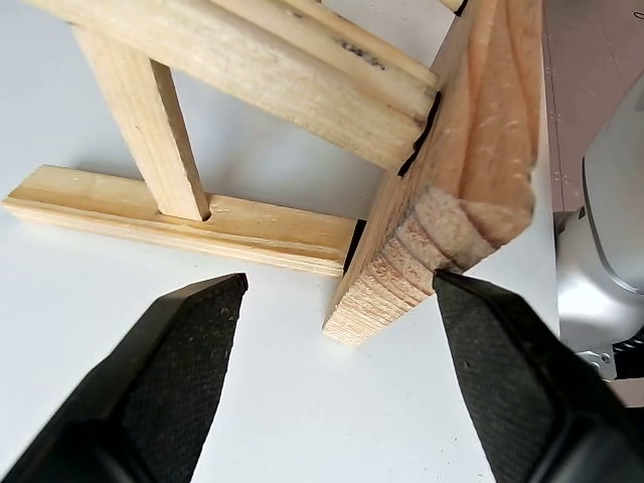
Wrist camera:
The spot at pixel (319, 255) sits 19.4 cm from the camera.
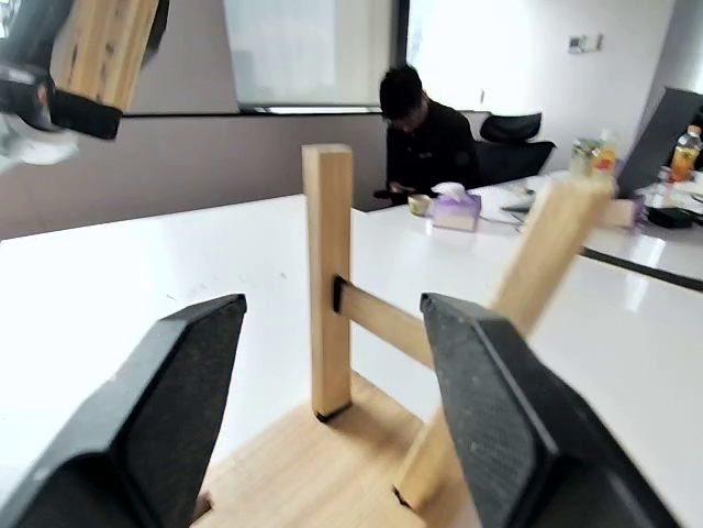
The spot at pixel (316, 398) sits 27.3 cm from the camera.
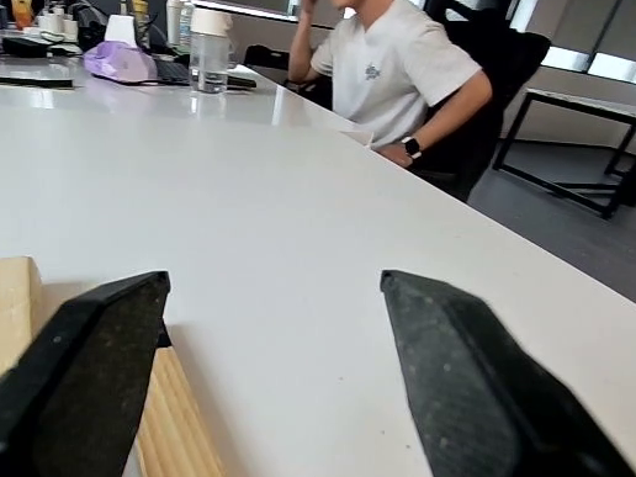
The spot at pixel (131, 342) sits 7.6 cm from the camera.
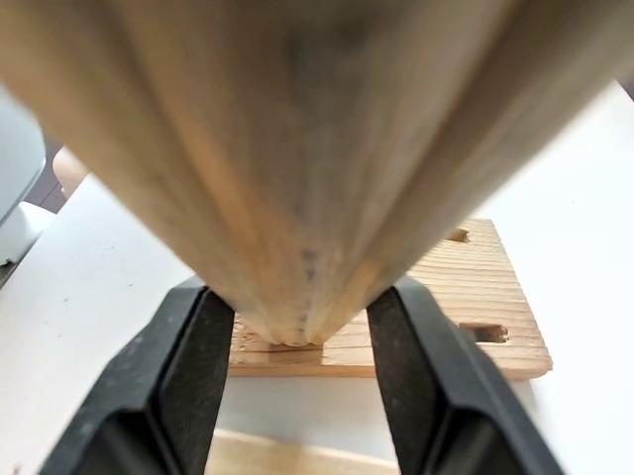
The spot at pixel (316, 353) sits 13.7 cm from the camera.
